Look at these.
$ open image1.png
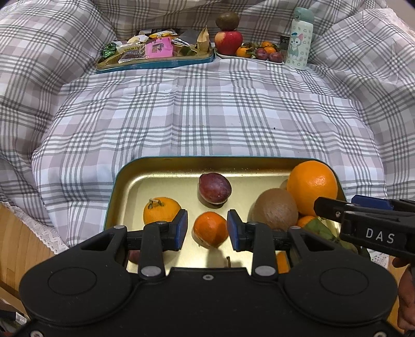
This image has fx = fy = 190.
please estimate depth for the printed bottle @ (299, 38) 395 mm
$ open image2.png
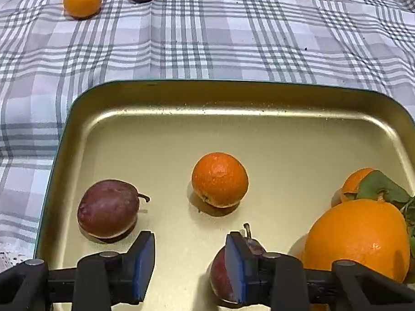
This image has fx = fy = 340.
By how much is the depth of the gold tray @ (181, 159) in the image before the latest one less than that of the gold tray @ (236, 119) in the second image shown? 50 mm
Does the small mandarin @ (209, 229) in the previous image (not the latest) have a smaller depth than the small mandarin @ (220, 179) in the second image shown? Yes
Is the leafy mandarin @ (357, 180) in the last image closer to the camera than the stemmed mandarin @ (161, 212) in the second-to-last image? No
